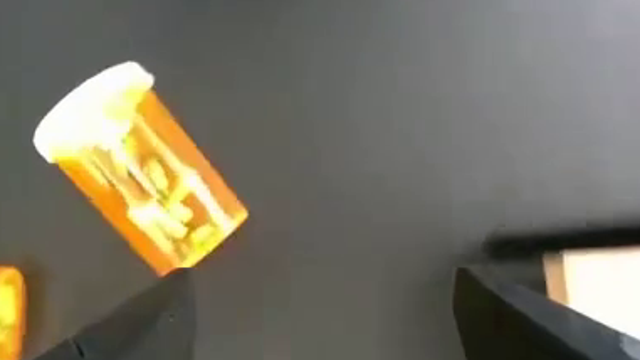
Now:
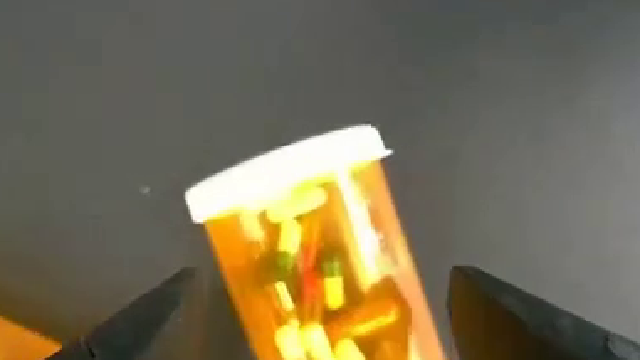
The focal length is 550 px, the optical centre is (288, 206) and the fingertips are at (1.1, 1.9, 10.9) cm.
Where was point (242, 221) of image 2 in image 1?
[83, 155]
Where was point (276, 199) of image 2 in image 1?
[100, 133]
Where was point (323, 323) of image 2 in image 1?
[158, 200]
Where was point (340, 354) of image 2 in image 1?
[174, 213]
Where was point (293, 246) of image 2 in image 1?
[123, 160]
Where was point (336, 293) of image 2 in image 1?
[161, 179]
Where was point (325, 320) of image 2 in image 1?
[159, 197]
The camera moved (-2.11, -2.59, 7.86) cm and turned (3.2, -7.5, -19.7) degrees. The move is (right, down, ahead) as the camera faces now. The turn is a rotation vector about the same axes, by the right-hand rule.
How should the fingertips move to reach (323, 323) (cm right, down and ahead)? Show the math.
In image 1: (158, 200)
Lens distortion: small
Without the rotation = (158, 200) rotated by (-3.2, 7.5, 19.7) degrees = (235, 200)
Shift in y = 200 − 323 = -123 px
Pixels from centre = 200 − 206 = -6 px
Depth = (focal length × move down − pixels from centre × move ahead) / shift = (550 × (-2.59) − (-6) × 7.86) / (-123) = (-1424.5 − (-47.16)) / (-123) = -1377.34 / (-123) = 11.2 cm
Right of the camera = (x − centre x) × depth / focal length = (323 − 288) × 11.2 / 550 = 0.7 cm
Down from the camera = (y − centre y) × depth / focal length = (323 − 206) × 11.2 / 550 = 2.4 cm
Offset = (right, down, depth) − fingertips = (0.7, 2.4, 11.2) − (1.1, 1.9, 10.9) = (-0.4, 0.5, 0.3) cm
Is that point where the fingertips would close? yes
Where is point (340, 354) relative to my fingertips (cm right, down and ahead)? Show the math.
In image 1: (174, 213)
Lens distortion: small
Without the rotation = (174, 213) rotated by (-3.2, 7.5, 19.7) degrees = (245, 217)
Shift in y = 217 − 354 = -137 px
Pixels from centre = 217 − 206 = 11 px
Depth = (focal length × move down − pixels from centre × move ahead) / shift = (550 × (-2.59) − 11 × 7.86) / (-137) = (-1424.5 − 86.46) / (-137) = -1510.96 / (-137) = 11.0 cm
Right of the camera = (x − centre x) × depth / focal length = (340 − 288) × 11.0 / 550 = 1.0 cm
Down from the camera = (y − centre y) × depth / focal length = (354 − 206) × 11.0 / 550 = 3.0 cm
Offset = (right, down, depth) − fingertips = (1.0, 3.0, 11.0) − (1.1, 1.9, 10.9) = (-0.1, 1.1, 0.1) cm
Is that point where the fingertips would close? maybe
